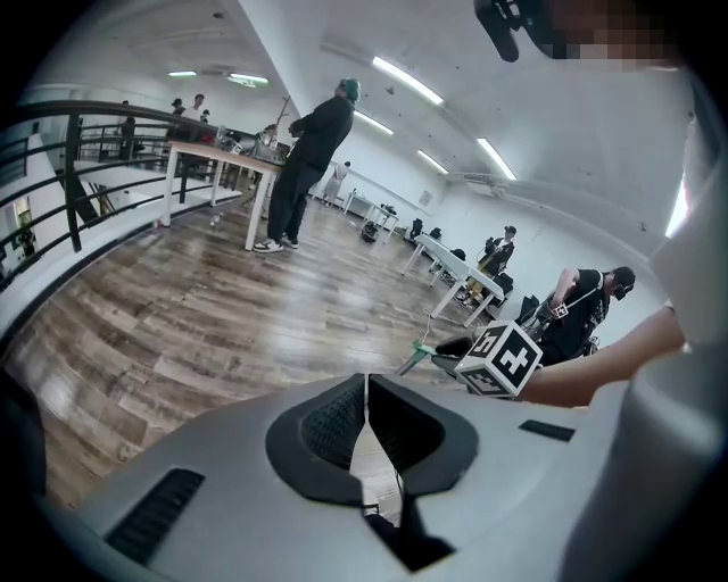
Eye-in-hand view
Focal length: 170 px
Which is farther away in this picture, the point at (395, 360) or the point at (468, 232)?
the point at (468, 232)
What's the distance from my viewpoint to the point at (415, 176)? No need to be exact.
5.7 m
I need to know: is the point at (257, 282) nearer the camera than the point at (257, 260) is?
yes
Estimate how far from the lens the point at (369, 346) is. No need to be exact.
1.2 m
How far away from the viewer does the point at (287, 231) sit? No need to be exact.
1.7 m
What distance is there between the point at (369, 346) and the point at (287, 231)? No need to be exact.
1.5 m
